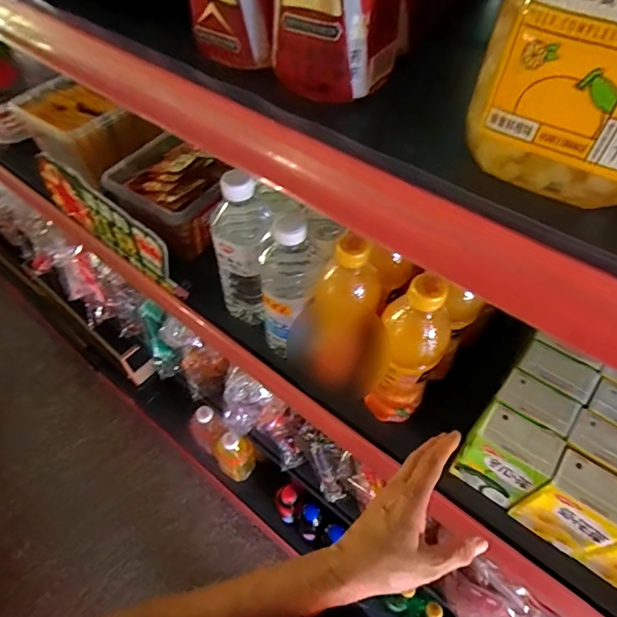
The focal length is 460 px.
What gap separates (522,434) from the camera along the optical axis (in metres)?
0.409

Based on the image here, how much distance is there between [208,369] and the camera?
3.058ft

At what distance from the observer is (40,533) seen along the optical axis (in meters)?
1.411

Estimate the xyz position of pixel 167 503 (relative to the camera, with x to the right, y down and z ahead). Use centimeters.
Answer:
(-44.3, 61.3, 141.1)

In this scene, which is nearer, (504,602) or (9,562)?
(504,602)

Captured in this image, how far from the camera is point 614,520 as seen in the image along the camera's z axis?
1.216 feet

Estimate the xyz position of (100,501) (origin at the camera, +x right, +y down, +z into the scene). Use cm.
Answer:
(-67.7, 62.7, 145.4)

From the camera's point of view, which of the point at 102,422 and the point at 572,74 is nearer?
the point at 572,74

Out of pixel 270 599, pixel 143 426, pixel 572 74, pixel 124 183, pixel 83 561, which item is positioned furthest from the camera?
pixel 143 426

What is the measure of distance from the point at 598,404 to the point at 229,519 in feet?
3.989

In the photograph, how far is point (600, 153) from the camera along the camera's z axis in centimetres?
19.5

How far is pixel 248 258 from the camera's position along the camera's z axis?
0.503m

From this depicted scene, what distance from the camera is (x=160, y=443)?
150.0 centimetres

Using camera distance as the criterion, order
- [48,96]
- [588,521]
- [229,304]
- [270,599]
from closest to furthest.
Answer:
1. [270,599]
2. [588,521]
3. [229,304]
4. [48,96]

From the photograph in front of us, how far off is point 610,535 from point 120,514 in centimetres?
142.7

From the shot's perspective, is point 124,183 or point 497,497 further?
point 124,183

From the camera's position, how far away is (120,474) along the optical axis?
1497 millimetres

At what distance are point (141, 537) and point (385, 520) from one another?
49.69 inches

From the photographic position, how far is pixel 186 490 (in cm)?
140.8

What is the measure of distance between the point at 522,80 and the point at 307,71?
125mm

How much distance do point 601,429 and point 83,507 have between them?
1533 mm

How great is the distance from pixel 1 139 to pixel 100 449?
1.080 metres

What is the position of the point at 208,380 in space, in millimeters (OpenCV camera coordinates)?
(-218, 157, 980)
